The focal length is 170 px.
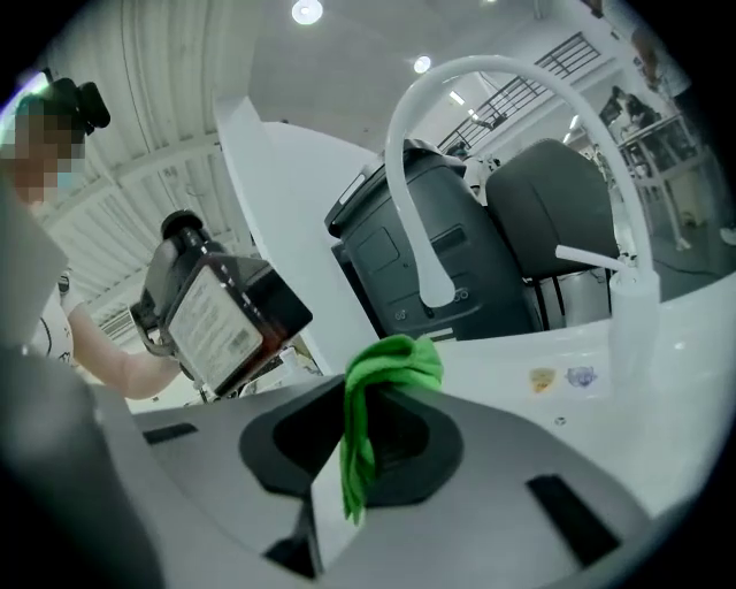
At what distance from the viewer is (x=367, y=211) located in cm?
58.1

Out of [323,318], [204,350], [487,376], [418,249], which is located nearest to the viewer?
[204,350]

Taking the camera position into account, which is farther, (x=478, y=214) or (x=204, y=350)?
(x=478, y=214)

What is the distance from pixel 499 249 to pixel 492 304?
0.536 ft

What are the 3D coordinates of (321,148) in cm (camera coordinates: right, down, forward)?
(-52.8, -203.5, 199.3)

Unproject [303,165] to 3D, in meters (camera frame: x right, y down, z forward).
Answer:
(-0.690, -1.588, 1.798)

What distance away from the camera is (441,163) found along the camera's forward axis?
1.385ft

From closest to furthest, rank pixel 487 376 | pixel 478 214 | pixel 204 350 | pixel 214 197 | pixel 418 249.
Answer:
pixel 204 350, pixel 418 249, pixel 487 376, pixel 478 214, pixel 214 197

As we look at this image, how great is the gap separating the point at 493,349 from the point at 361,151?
3.18 m

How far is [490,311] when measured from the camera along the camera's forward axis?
437 mm

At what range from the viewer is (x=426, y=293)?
14.1 centimetres

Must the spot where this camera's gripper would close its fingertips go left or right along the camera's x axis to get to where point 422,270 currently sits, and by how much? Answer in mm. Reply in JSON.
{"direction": "right", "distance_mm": 60}

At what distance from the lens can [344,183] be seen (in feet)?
6.57

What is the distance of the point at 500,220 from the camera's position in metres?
0.47

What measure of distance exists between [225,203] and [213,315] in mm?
2577

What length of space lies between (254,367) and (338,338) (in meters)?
0.56

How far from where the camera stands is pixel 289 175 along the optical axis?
27.67 inches

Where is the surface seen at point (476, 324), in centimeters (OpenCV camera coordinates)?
(35.9, 9.5, 46.8)

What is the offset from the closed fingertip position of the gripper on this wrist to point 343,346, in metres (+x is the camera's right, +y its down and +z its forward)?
(-0.053, 0.146, 0.528)

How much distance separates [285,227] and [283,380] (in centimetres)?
71.1

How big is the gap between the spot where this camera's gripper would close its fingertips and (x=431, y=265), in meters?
0.10

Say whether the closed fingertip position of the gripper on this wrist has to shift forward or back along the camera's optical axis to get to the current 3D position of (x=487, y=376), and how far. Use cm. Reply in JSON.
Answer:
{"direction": "forward", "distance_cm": 11.0}

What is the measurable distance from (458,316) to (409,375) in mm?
495

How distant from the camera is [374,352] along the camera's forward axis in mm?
99

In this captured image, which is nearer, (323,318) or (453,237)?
(453,237)

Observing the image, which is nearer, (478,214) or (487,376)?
(487,376)

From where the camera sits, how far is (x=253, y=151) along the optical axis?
2.110ft
